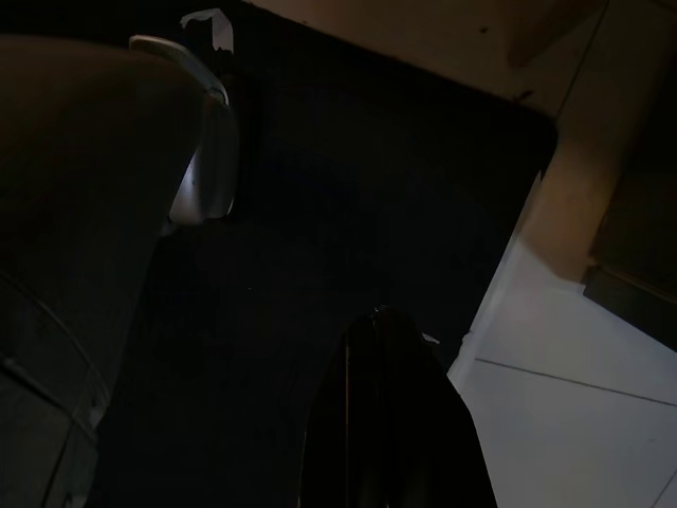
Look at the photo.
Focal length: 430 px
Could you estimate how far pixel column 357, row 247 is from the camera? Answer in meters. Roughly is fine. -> It's 0.61 meters away.
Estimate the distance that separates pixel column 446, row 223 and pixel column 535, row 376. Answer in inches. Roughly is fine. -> ~11 inches
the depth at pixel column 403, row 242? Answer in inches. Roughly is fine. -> Looks like 24 inches.
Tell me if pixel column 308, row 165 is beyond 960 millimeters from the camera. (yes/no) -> No
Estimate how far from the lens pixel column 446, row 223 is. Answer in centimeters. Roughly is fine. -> 60 centimeters from the camera.
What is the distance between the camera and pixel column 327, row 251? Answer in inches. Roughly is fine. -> 24 inches or so.
